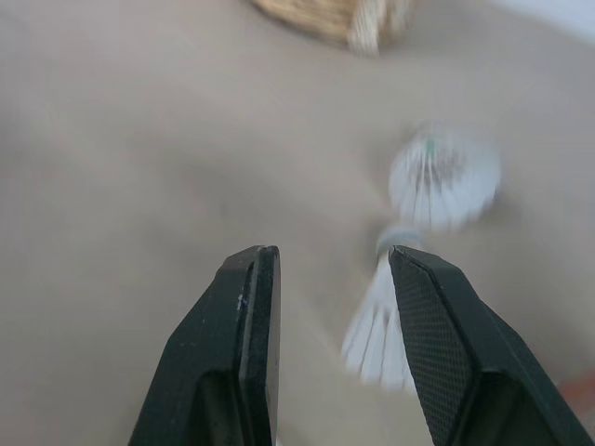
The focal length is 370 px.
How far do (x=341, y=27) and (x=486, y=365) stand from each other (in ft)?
0.984

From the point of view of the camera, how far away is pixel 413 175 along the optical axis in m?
0.220

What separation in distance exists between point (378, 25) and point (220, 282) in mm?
284

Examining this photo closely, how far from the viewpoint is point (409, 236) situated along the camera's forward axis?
0.667 ft

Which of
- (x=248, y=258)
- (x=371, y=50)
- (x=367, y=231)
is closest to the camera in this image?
(x=248, y=258)

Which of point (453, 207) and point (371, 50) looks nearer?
point (453, 207)

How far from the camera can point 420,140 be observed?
0.241 metres

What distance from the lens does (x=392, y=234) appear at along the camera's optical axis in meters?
0.202

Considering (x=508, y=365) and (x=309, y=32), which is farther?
(x=309, y=32)

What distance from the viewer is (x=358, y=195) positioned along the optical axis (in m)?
0.216

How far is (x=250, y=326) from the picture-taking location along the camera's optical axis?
0.210ft

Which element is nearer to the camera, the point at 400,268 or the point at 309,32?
the point at 400,268

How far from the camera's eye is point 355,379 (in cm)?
14.7

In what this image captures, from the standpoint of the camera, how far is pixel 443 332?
0.220 feet

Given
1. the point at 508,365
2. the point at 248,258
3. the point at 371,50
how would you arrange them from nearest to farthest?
the point at 508,365, the point at 248,258, the point at 371,50

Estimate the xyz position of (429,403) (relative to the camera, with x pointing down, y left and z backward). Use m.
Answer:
(0.036, -0.026, -0.073)

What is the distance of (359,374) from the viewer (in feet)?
0.486

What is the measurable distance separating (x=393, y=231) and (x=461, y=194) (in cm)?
4.9

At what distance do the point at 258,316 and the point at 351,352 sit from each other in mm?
101

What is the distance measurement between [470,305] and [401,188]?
0.521 ft

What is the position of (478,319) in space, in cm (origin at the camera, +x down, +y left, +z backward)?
(1.7, -3.2, -6.5)

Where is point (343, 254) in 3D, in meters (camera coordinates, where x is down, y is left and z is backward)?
(0.016, -0.023, -0.188)
